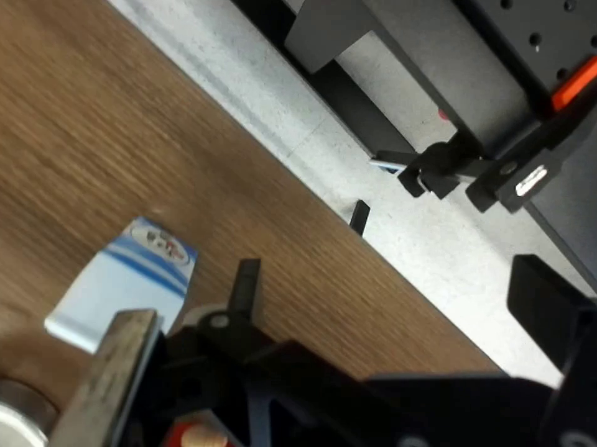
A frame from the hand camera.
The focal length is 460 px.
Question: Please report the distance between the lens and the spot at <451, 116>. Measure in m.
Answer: 0.278 m

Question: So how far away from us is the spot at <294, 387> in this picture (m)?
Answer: 0.083 m

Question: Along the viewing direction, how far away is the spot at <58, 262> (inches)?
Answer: 10.3 in

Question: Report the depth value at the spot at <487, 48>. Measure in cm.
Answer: 26.2 cm

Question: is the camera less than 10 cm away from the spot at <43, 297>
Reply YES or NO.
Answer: NO

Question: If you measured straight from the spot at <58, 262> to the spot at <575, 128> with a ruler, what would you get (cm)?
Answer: 28.6 cm

